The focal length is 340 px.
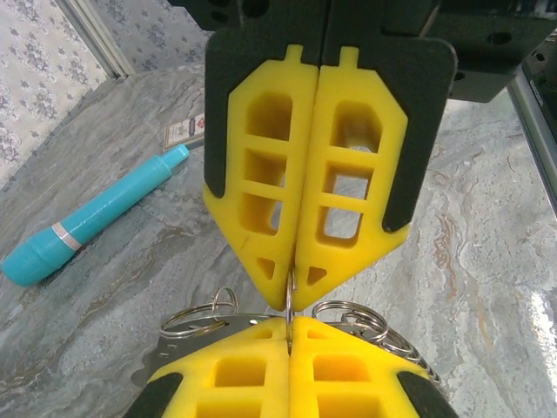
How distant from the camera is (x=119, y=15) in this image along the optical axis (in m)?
0.691

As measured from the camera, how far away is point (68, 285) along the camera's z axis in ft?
1.194

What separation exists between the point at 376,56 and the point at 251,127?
0.102 ft

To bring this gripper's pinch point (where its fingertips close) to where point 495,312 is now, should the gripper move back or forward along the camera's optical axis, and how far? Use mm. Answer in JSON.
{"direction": "forward", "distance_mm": 140}

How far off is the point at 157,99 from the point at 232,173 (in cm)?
57.1

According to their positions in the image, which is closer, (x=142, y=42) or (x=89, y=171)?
(x=89, y=171)

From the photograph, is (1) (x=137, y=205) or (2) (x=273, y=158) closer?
(2) (x=273, y=158)

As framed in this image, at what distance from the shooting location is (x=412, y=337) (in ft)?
0.780

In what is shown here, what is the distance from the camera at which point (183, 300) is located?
1.018 feet

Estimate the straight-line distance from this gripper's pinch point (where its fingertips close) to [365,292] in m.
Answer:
0.189

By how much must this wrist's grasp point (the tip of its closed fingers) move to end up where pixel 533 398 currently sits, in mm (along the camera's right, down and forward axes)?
(146, 76, 106)

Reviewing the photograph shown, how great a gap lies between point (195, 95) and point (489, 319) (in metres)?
0.504

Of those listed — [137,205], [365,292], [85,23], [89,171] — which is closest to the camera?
[365,292]

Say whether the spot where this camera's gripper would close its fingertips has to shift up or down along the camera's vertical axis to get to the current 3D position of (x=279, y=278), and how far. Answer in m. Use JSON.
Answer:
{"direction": "up", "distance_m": 0.017}

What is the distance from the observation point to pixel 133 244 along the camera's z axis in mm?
375

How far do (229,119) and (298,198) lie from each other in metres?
0.024

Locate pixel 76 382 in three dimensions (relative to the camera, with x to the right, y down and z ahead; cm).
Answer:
(-17.6, 14.8, 28.8)

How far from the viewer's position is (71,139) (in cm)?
58.3

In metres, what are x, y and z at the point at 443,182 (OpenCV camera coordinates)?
(0.148, -0.025, 0.312)

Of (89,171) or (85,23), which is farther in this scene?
(85,23)

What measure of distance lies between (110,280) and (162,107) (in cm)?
32.2

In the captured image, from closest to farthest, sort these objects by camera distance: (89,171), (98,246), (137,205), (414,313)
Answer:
(414,313) < (98,246) < (137,205) < (89,171)

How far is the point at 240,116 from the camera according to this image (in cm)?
7.8

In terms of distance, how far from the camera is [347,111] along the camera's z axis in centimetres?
7.4

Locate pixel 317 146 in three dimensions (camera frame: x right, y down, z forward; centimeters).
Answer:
(0.8, -1.4, 7.5)

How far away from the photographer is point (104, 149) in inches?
20.81

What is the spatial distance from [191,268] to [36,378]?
0.536 feet
